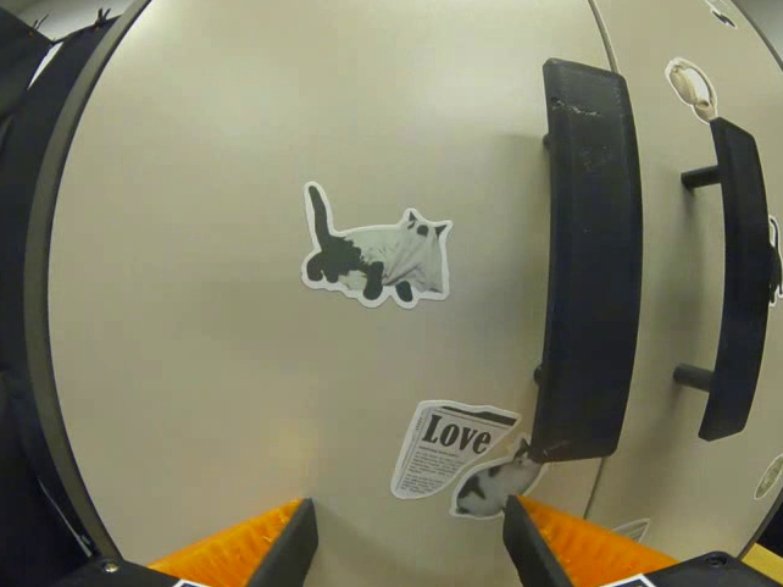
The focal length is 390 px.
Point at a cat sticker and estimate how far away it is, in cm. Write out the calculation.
Pixel: (377, 258)
Endpoints: (309, 236), (449, 274)
Size in the image = √((449 − 309)² + (274 − 236)²) = 145 px
Physical size ≈ 5.2 cm
Distance = focal length × physical size / size in the image = 390 × 5.2 / 145 = 14.0 cm
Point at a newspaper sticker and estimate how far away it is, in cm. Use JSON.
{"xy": [442, 446], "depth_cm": 14.3}
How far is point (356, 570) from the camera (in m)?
0.148
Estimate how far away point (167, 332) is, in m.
0.128
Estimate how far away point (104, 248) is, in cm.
12.1
